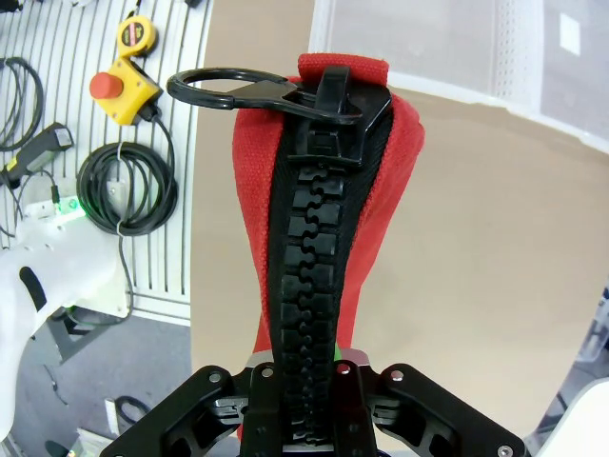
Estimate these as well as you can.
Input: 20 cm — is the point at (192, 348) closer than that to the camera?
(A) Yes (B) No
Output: B
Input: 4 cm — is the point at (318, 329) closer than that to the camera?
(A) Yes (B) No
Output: B
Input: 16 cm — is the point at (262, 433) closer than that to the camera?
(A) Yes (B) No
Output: A
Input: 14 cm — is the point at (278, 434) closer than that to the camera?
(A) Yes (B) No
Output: A
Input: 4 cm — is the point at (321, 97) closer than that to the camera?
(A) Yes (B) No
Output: B
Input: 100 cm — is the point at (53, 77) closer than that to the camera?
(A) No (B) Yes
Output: B
